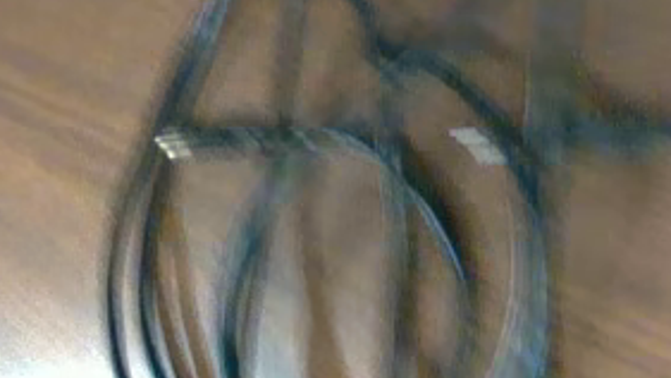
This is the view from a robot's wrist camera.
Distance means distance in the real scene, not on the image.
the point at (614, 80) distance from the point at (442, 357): 9.6 centimetres
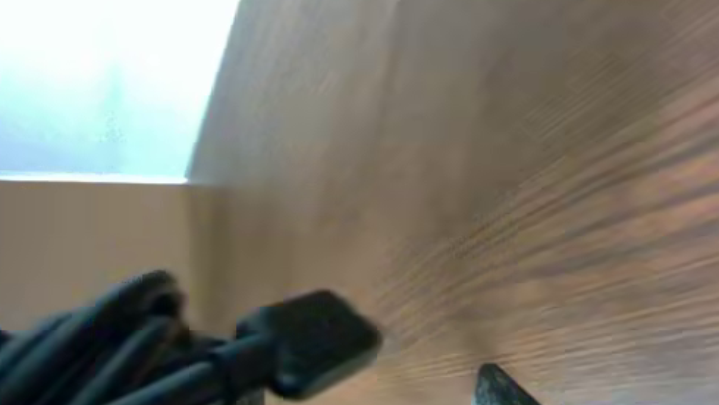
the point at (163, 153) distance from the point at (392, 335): 68.1 centimetres
